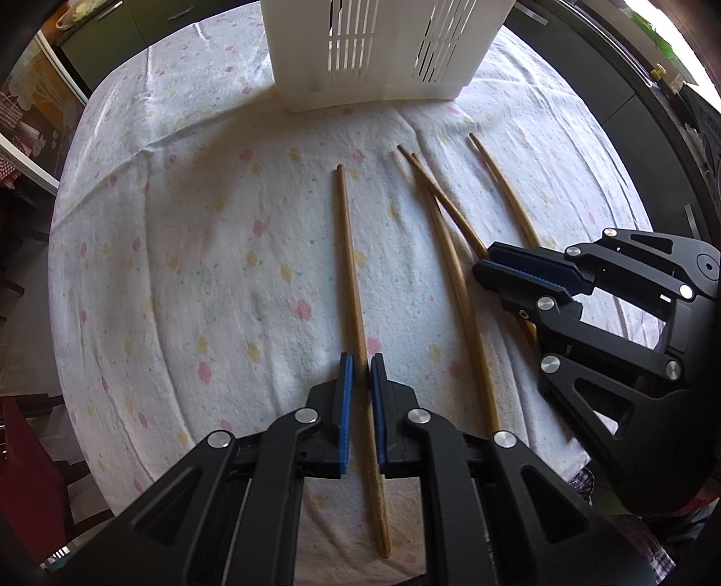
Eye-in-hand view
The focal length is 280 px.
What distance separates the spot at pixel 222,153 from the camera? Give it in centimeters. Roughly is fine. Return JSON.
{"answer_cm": 14}

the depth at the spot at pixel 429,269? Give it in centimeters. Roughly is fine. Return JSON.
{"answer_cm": 14}

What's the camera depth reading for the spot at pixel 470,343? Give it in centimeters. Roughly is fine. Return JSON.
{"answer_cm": 13}

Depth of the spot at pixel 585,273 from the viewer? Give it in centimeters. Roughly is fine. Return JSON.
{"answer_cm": 10}

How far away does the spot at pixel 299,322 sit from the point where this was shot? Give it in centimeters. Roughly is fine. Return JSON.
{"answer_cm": 13}

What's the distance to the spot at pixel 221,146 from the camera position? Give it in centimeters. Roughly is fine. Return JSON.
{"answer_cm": 14}

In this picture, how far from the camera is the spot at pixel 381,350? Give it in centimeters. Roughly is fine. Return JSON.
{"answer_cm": 13}

